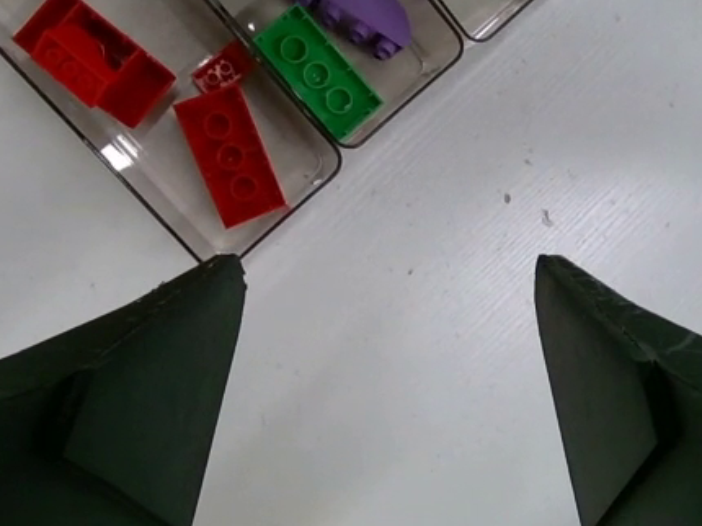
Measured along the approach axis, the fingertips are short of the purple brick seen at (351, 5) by 19 cm.
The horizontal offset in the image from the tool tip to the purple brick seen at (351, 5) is 2 cm left.
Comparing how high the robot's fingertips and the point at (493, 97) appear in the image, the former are lower.
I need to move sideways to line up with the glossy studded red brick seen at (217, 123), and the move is 8 cm left.
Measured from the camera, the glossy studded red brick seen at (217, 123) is 30 cm away.
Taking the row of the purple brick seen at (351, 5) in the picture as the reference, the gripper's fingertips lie below it.
